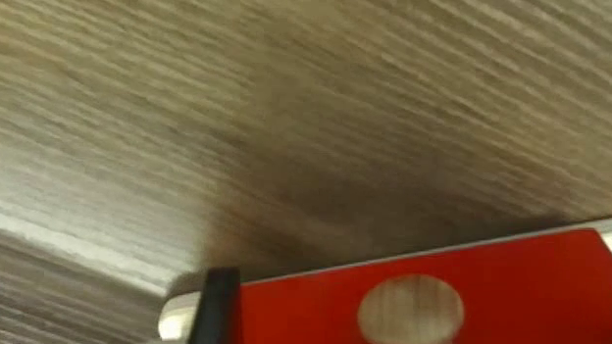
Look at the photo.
Prompt: How far does the spot seen at (412, 319) sit from pixel (419, 310)?
Response: 0.4 centimetres

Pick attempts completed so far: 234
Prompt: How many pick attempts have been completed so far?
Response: 234 pick attempts

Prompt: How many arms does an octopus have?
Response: An octopus has eight arms.

Prompt: Let me know the depth of pixel (419, 310).
Response: 16.8 centimetres

Prompt: does pixel (141, 103) sit closer to the lens than the spot seen at (412, 319) does
Response: no

Prompt: distance from camera to pixel (360, 61)?
Response: 19.3 centimetres

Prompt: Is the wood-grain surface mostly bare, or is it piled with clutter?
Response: The wood-grain surface is mostly bare.

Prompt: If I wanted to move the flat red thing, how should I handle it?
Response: Gently, by its edges

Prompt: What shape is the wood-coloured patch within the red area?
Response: Round

